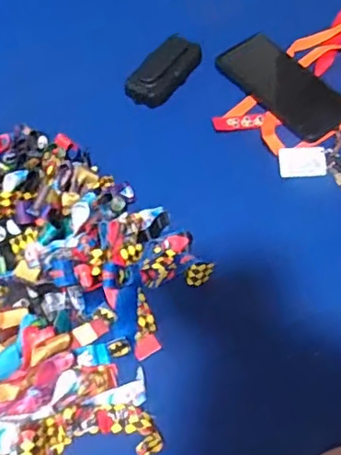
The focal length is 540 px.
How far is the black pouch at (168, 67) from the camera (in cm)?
63.9
